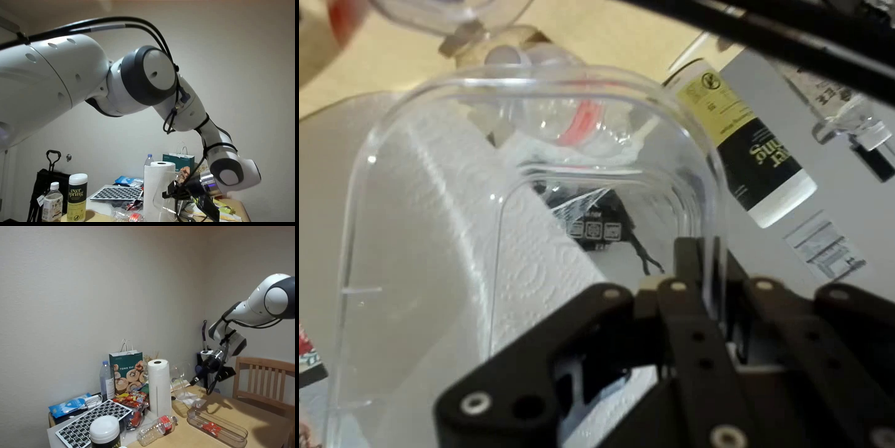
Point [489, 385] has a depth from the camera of 3.5 inches.
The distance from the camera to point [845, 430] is 2.7 inches.
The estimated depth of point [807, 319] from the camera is 3.9 inches.
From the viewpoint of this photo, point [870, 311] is 4.2 inches away.
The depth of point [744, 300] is 4.8 inches.
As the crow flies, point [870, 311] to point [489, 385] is 3.5 inches.
